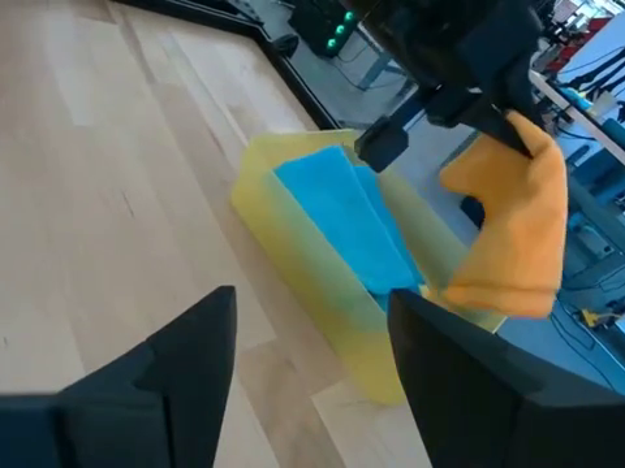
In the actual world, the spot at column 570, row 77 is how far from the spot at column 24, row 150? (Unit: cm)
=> That's roughly 307.0 cm.
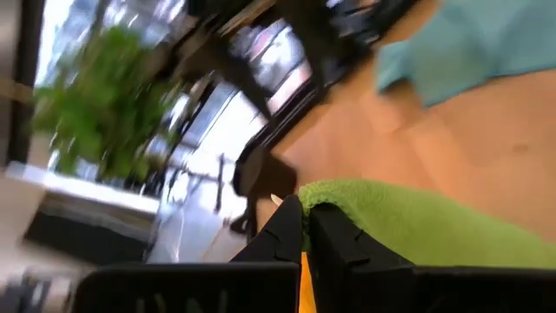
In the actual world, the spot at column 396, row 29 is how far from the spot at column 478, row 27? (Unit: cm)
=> That's roughly 17.8 cm.
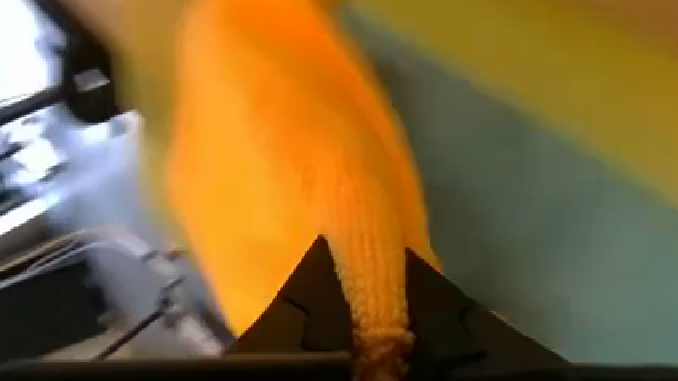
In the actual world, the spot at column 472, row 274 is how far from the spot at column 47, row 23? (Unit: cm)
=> That's roughly 33.9 cm.
